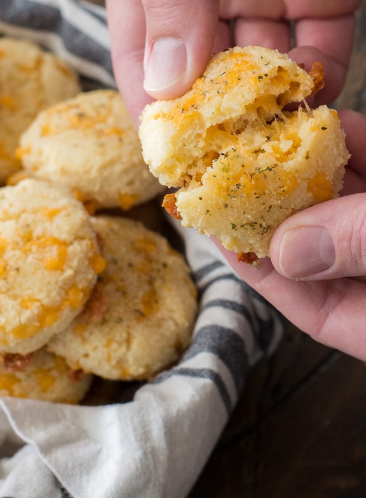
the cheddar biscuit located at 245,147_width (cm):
5.6
